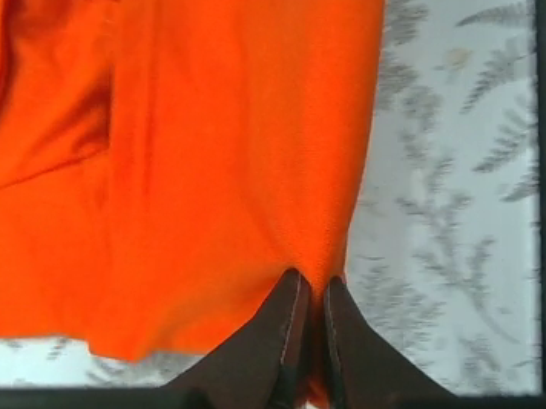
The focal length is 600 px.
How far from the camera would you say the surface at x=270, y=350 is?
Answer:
The surface at x=270, y=350 is at a depth of 0.094 metres.
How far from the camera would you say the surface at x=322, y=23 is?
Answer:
The surface at x=322, y=23 is at a depth of 0.141 metres.
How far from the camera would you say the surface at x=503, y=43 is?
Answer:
The surface at x=503, y=43 is at a depth of 0.286 metres.
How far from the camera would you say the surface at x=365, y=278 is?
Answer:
The surface at x=365, y=278 is at a depth of 0.281 metres.
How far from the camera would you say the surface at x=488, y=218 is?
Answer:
The surface at x=488, y=218 is at a depth of 0.279 metres.
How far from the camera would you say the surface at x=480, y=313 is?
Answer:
The surface at x=480, y=313 is at a depth of 0.276 metres.
